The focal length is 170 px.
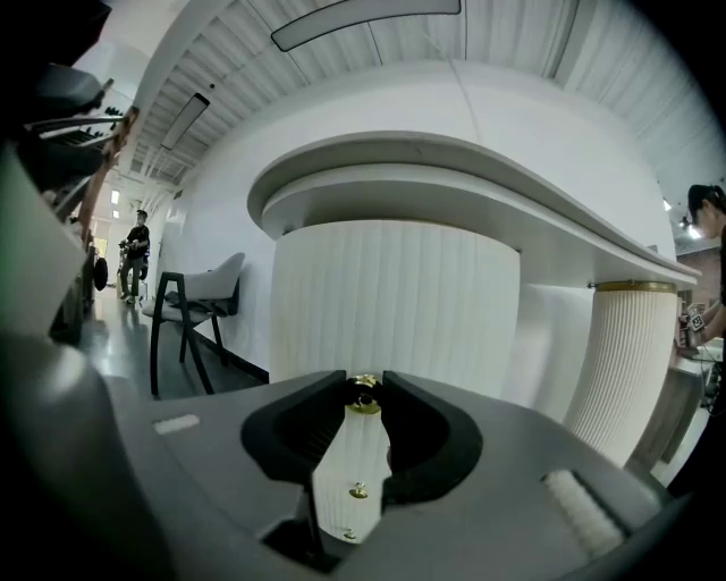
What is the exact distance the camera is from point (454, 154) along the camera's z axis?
85 millimetres

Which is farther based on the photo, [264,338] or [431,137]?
[264,338]

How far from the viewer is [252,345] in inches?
35.04

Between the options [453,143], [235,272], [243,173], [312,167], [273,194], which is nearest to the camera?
[453,143]

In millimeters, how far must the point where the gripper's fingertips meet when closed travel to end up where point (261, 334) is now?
988

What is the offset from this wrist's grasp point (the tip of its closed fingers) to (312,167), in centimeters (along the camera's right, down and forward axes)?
(-3.5, -14.7, 0.6)

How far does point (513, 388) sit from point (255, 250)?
4.776 feet

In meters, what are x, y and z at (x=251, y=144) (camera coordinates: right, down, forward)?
(-1.017, -1.267, 1.068)

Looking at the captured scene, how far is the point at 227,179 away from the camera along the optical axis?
3.658ft

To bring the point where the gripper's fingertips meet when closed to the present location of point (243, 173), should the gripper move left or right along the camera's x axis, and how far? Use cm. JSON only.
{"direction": "left", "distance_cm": 98.3}

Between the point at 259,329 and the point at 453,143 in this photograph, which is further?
the point at 259,329

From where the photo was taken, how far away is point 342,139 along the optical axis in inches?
3.59

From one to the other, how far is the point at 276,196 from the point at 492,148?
0.984 meters

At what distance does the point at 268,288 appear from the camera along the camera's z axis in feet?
2.838

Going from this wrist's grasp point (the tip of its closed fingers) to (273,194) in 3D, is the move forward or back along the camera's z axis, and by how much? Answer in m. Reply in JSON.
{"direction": "forward", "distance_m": 0.043}

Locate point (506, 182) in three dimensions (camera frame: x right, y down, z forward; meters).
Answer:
(0.101, -0.077, 0.091)

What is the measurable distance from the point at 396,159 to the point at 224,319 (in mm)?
1392

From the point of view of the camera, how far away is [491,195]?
3.76 inches

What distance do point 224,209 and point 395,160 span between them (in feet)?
5.321

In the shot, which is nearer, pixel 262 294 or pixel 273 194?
pixel 273 194

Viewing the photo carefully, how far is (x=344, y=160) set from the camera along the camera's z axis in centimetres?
10.4

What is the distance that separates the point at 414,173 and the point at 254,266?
3.510 ft

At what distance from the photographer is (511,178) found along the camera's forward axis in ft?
0.288

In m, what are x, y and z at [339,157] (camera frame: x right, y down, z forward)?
(-0.019, -0.091, 0.101)

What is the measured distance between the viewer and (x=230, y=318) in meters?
0.964

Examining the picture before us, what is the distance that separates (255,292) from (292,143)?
1.018 metres

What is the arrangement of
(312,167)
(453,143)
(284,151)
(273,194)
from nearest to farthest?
(453,143) → (312,167) → (273,194) → (284,151)
